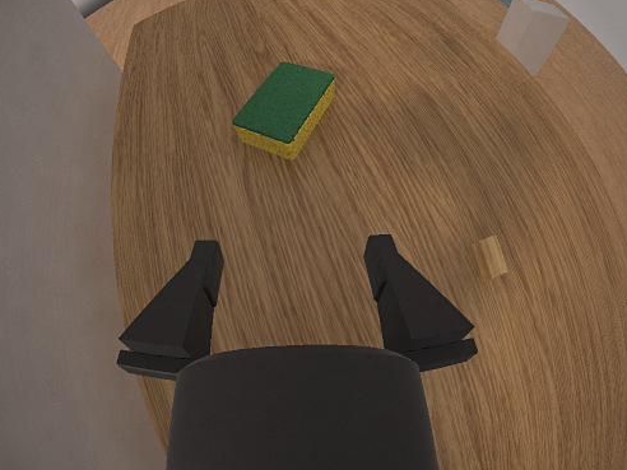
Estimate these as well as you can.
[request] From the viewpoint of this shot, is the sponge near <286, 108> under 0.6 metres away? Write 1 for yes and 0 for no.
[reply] 1
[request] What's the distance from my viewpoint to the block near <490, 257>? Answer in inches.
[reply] Around 9.2 inches.
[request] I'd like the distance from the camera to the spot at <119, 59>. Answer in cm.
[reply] Around 143.7 centimetres.
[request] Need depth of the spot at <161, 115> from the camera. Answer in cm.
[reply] Around 33.1 centimetres.
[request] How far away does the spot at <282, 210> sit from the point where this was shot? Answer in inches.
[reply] Around 10.9 inches.
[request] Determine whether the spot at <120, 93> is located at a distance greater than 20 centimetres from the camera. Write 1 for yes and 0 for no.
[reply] 1
